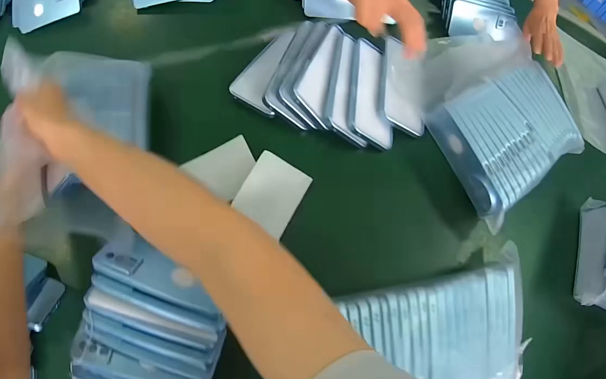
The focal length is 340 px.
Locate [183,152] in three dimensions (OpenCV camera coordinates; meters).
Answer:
(-0.168, -0.054, 0.451)

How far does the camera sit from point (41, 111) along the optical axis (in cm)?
28.4

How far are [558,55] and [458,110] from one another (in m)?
0.30

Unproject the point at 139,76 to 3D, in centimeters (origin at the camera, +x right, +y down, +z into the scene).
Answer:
(-21.7, -15.6, 39.6)

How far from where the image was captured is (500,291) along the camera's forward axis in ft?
1.12

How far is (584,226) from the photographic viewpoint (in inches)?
18.10

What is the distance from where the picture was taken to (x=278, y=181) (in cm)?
40.3

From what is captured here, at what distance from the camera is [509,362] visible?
12.21 inches

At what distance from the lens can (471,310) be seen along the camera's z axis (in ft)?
1.10

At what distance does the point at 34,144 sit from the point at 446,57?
21.81 inches

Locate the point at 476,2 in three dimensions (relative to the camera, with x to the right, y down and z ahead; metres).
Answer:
(0.343, -0.366, 0.514)

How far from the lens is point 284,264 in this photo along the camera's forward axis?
23.7 centimetres

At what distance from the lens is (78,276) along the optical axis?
1.240 ft

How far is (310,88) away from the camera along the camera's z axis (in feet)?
1.34
